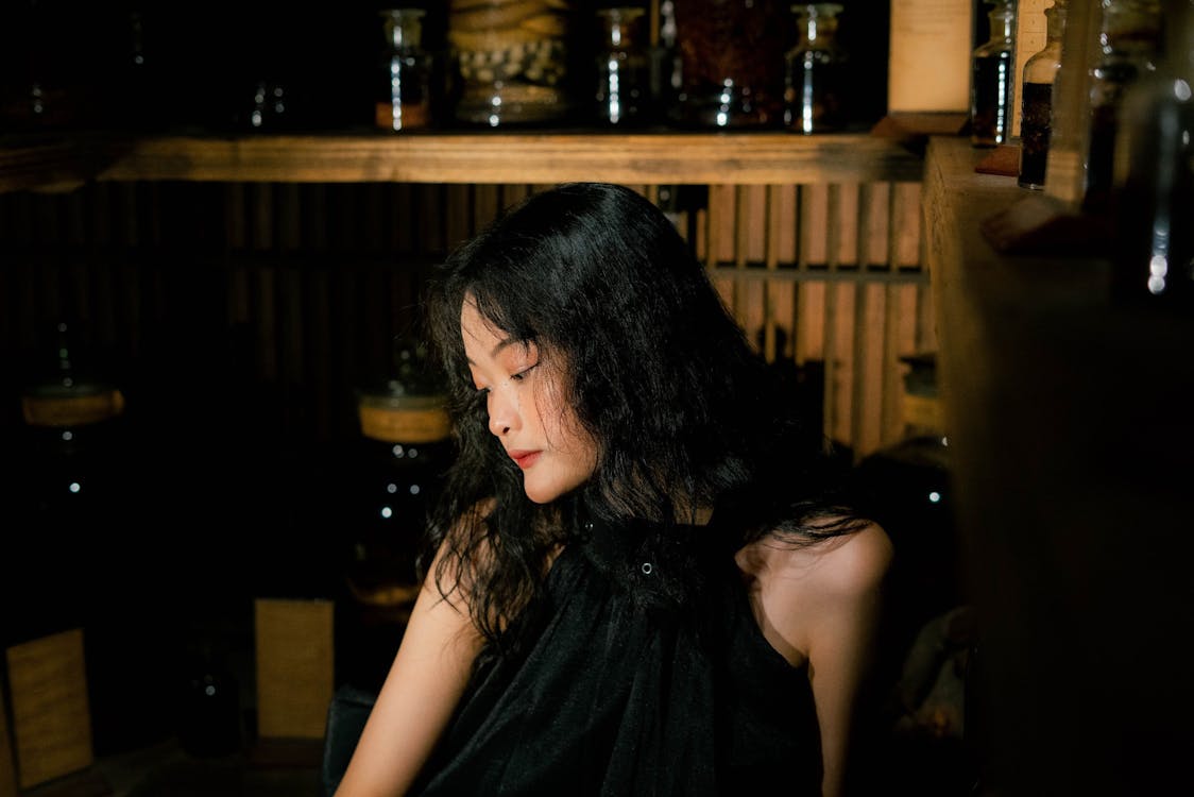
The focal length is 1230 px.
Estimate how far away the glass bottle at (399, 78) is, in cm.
203.1
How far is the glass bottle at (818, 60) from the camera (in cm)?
191.1
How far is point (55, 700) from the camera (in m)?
2.010
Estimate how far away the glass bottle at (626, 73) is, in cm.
205.9
